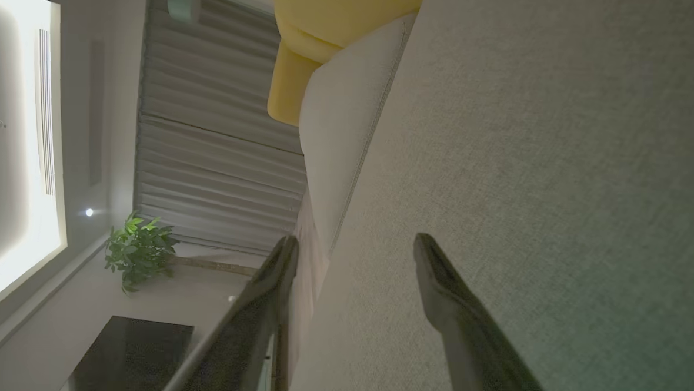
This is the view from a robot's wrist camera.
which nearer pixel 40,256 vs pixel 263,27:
Pixel 40,256
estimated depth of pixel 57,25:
2.26 metres
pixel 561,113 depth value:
0.13 metres
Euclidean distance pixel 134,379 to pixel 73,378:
0.41 metres
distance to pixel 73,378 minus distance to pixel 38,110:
-0.33 metres
